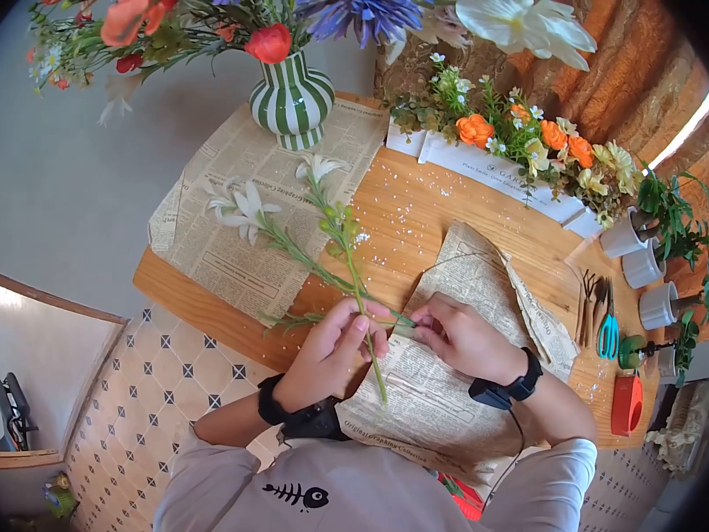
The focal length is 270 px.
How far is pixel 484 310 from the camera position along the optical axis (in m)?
0.395

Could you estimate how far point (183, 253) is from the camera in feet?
1.395

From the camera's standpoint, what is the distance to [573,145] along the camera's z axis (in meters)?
0.315

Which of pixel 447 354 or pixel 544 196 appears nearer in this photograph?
pixel 447 354

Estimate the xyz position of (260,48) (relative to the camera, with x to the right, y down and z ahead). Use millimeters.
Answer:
(-61, -148, 131)

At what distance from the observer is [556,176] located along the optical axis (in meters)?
0.354

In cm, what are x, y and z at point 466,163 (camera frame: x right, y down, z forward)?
(21.1, -19.1, 44.9)

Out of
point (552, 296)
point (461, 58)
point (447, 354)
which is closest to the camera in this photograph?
point (447, 354)

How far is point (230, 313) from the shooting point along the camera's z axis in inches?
15.16

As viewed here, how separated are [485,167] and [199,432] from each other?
2.144 ft

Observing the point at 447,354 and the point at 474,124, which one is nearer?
the point at 447,354

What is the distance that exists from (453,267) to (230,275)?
36.2 cm

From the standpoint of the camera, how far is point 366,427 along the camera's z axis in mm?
399

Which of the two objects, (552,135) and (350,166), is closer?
(552,135)

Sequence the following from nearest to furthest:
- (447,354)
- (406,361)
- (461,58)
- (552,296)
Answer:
(447,354)
(406,361)
(552,296)
(461,58)

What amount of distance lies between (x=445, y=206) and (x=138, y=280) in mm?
606

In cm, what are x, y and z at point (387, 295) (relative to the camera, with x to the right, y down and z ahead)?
(5.1, 4.5, 41.1)

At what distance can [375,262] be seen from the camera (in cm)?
42.4

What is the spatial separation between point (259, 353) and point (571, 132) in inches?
25.12

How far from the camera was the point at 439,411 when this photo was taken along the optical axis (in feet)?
1.138

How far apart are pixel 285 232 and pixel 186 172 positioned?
0.276 metres

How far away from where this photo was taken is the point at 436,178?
47.8 centimetres

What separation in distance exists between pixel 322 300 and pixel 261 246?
0.453ft
